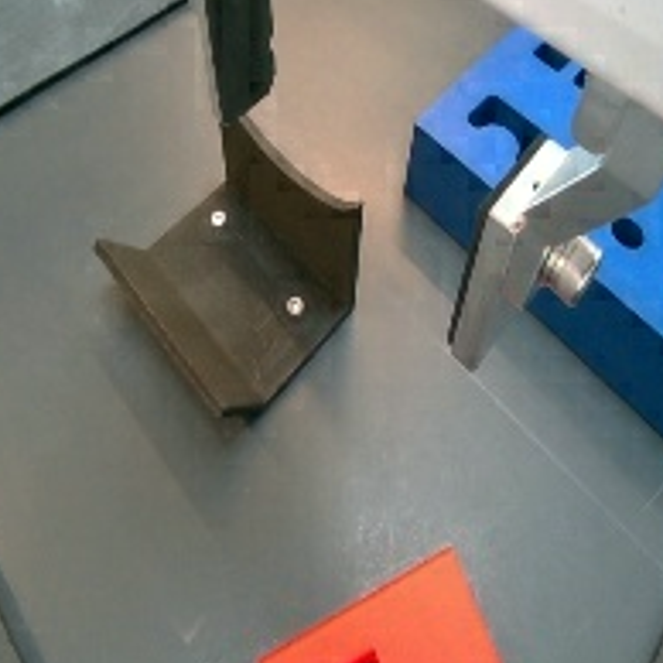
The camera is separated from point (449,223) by 36.7 cm.
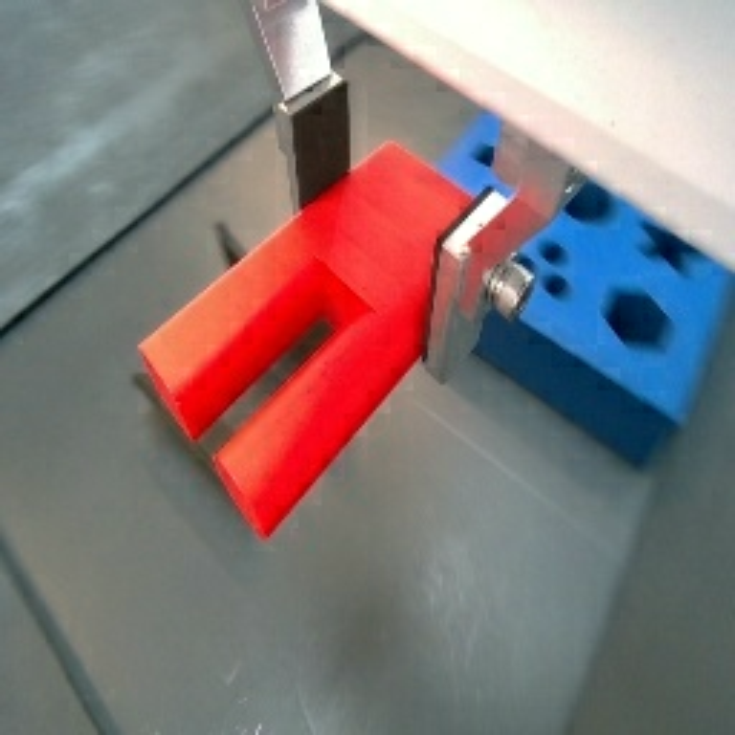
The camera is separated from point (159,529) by 31.3 cm.
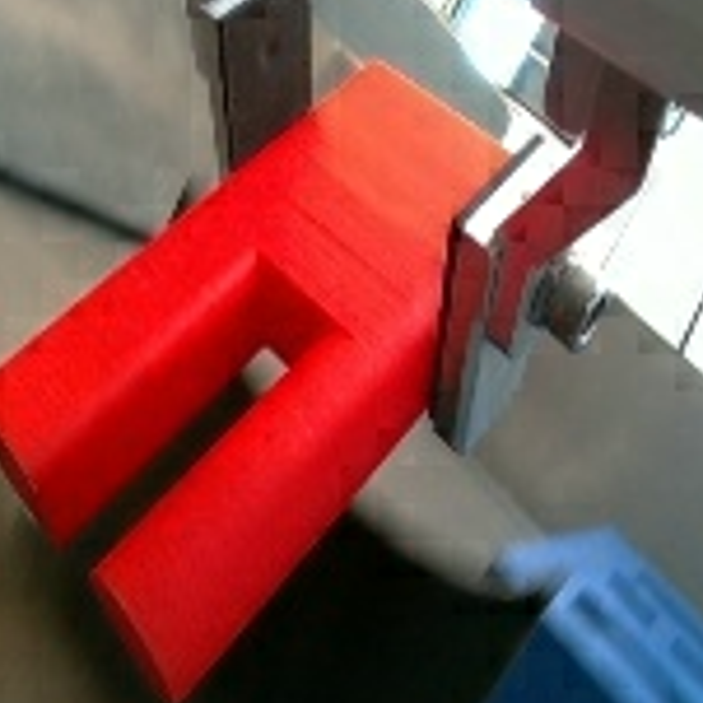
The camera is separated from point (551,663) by 22.3 cm.
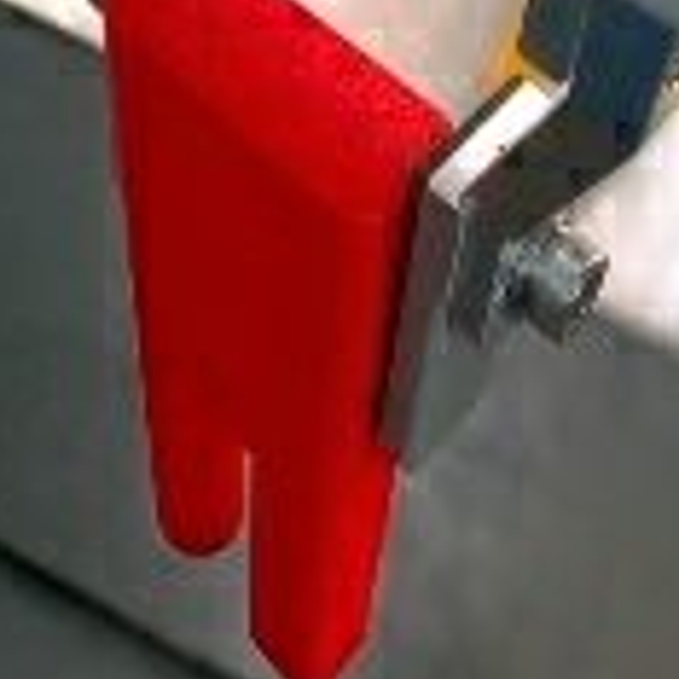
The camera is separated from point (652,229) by 56.2 cm.
